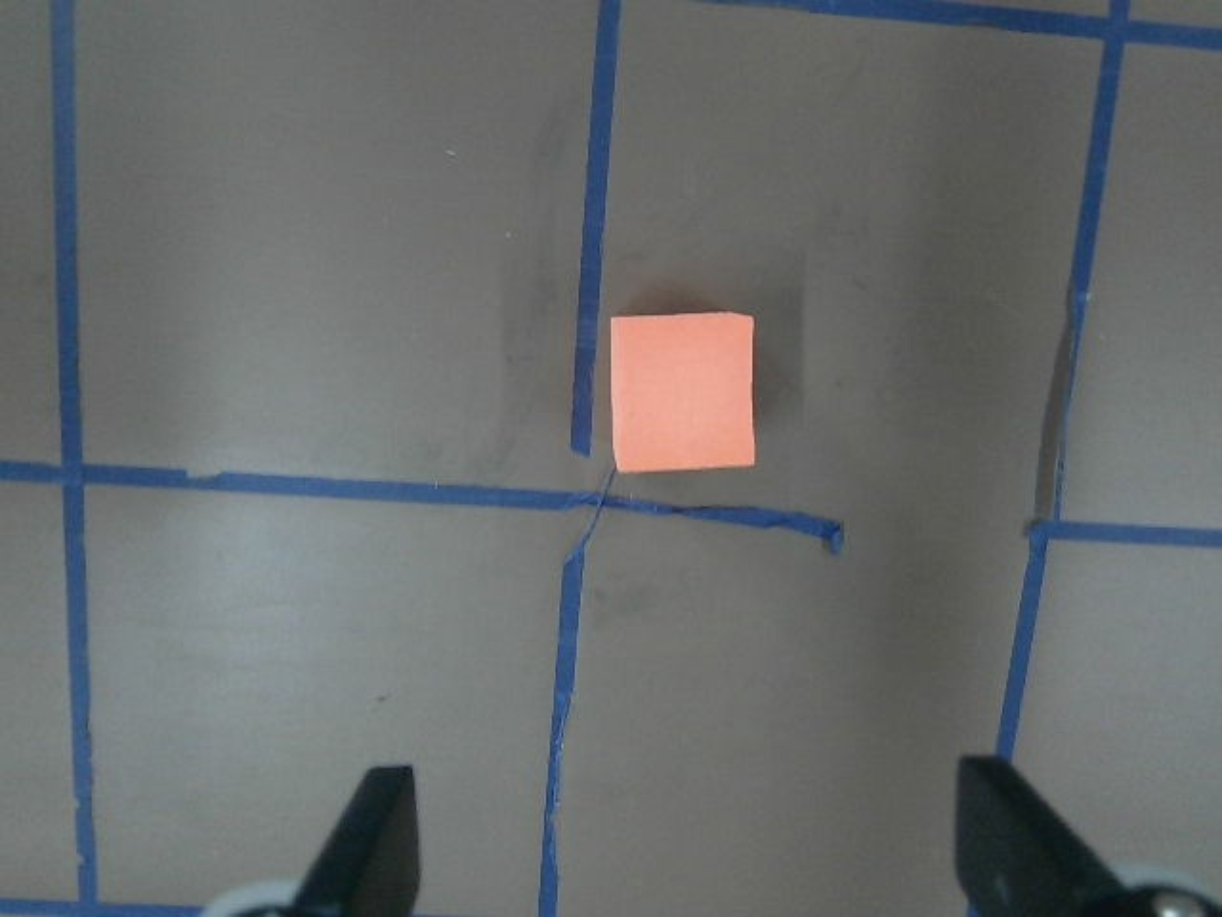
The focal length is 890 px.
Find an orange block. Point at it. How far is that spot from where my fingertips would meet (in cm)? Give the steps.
Where the fingertips would meet: pixel (680, 781), depth ≈ 16.0 cm
Orange block: pixel (680, 367), depth ≈ 37.5 cm
Forward = object depth - fingertip depth = 37.5 - 16.0 = 21.5 cm
Right of the fingertips ≈ 1.6 cm
Down from the fingertips ≈ -9.8 cm
Straight-line distance = √(forward² + right² + down²) = √(21.5² + 1.6² + (-9.8)²) = 23.7 cm
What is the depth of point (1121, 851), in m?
0.491
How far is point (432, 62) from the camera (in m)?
0.404
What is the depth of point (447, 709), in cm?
46.0
